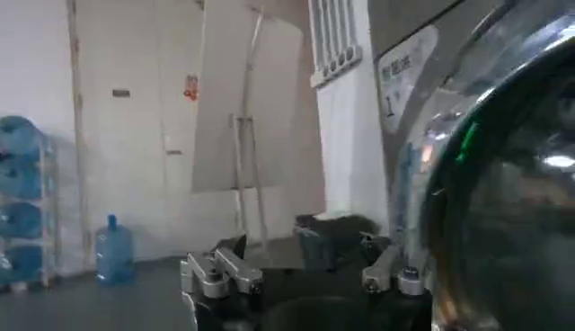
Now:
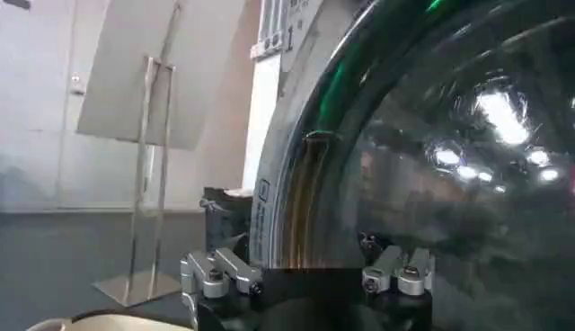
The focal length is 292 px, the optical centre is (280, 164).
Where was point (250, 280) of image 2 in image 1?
on the gripper
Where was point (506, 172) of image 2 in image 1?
out of view
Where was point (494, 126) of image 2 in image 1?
out of view
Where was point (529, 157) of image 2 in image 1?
out of view
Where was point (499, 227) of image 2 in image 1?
out of view
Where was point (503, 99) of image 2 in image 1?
out of view
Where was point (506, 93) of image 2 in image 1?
out of view
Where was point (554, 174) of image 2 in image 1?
out of view
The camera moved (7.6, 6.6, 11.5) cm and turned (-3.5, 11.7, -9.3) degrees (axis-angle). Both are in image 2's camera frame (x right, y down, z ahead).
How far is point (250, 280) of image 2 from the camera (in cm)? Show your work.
In image 1: it moves with the camera, so can't triangulate
Depth by eye: about 13.4 cm
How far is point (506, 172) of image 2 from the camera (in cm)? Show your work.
In image 1: out of view, so can't triangulate
Depth by eye: about 20.0 cm
